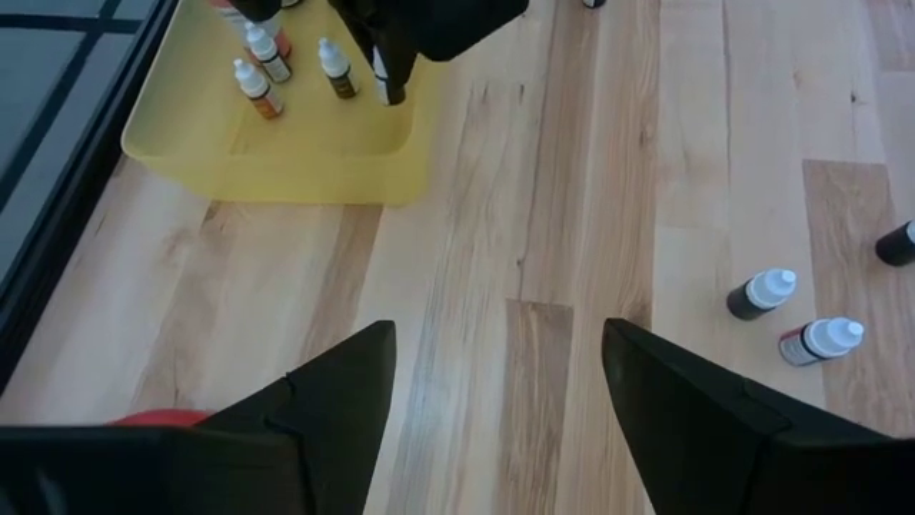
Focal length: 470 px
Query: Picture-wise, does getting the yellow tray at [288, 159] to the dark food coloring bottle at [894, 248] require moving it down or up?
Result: down
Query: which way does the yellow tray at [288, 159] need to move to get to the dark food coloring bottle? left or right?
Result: right
